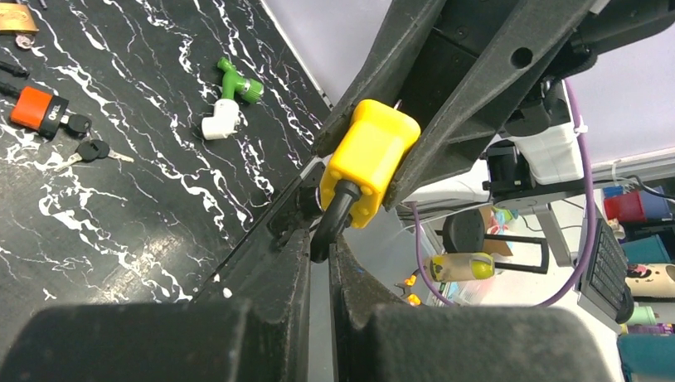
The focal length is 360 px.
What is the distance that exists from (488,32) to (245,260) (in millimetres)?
492

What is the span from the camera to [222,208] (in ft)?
1.832

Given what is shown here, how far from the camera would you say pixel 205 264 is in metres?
0.517

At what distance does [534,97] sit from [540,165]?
198mm

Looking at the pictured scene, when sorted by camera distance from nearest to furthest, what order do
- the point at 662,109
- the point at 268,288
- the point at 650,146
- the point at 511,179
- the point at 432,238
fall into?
the point at 268,288 → the point at 511,179 → the point at 662,109 → the point at 650,146 → the point at 432,238

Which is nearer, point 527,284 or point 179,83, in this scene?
point 179,83

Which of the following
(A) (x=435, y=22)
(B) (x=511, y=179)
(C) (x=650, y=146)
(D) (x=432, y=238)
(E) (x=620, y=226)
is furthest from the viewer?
(E) (x=620, y=226)

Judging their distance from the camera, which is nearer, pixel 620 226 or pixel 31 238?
pixel 31 238

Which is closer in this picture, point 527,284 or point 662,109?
point 662,109

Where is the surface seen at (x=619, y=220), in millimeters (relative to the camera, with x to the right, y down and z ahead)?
(2266, 233, 2915)

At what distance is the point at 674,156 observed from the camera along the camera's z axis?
621mm

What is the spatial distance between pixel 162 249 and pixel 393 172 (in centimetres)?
43.2

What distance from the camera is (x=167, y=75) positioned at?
0.531 metres

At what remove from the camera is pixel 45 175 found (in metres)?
0.394

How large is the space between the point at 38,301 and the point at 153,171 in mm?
200

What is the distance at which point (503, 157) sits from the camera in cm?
51.1

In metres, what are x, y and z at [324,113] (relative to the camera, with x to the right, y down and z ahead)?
(-0.029, -0.172, 0.795)

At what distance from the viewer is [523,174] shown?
49.6cm

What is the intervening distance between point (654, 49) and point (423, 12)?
0.614 m

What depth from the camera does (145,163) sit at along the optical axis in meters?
0.481

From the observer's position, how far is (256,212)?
0.606 metres

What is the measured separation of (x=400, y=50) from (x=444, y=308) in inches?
5.70

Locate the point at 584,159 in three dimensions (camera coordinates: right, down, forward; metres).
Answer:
(0.288, -0.037, 0.424)
